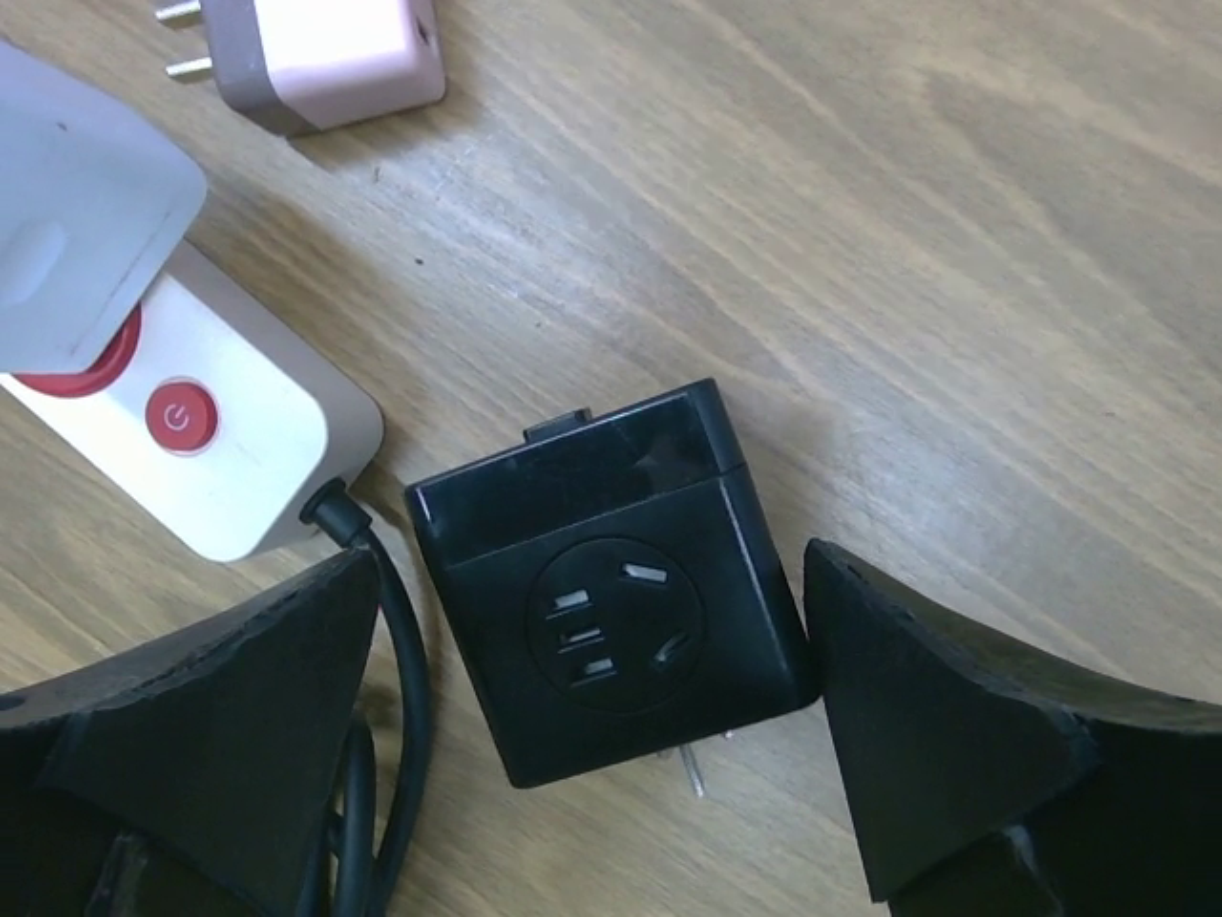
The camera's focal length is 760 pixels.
- If you traced a finger across the picture starting from its left side, would it hit the black square socket adapter located at 600,554 after the white power strip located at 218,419?
= yes
- A person facing toward the camera: which side of the pink adapter located at 298,65 is the black square socket adapter located at 600,554 on for them, left or right?
= left
- If this photo were flipped upside down, would the pink adapter located at 298,65 appear below the black square socket adapter located at 600,554?
= yes
- If the items were numbered upward starting from the bottom of the picture, which of the black square socket adapter located at 600,554 or the pink adapter located at 298,65 gets the smaller number?
= the black square socket adapter
- Where should a robot be, right or left of the white power strip, to pull it away from the side edge of the picture it's nearest?
= right
